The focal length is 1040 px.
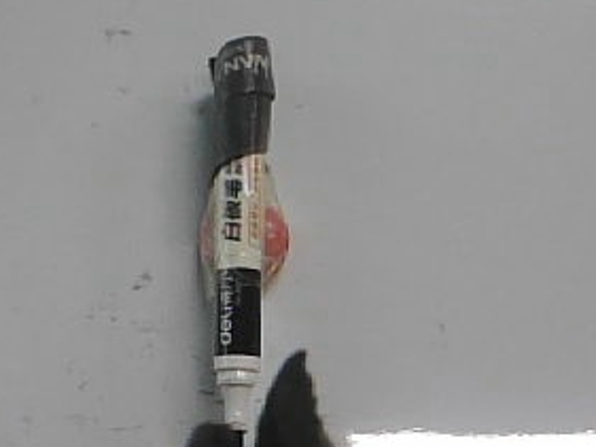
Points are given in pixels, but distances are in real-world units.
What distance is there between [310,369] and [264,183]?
63 millimetres

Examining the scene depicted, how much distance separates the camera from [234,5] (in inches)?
14.73

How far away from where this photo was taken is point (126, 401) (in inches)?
13.23

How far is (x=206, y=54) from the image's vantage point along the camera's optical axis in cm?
36.9

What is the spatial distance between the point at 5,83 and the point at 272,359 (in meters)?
0.14

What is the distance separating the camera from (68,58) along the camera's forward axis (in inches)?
14.48

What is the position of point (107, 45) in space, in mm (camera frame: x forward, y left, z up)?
(369, 68, 63)

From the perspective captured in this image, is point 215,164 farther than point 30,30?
No

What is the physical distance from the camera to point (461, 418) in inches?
13.29

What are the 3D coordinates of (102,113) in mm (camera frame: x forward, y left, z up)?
(363, 68, 38)

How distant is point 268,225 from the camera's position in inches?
13.25

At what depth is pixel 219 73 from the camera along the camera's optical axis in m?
0.34

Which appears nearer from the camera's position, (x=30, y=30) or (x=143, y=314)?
(x=143, y=314)

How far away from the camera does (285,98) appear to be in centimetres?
36.6

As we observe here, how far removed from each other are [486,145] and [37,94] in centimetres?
15.8

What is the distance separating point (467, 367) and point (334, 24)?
130mm

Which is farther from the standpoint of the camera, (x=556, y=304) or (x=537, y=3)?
(x=537, y=3)

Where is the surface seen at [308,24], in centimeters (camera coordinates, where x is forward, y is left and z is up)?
(37.3, -0.4, 7.1)

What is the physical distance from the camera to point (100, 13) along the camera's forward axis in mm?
372

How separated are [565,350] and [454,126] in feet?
0.28
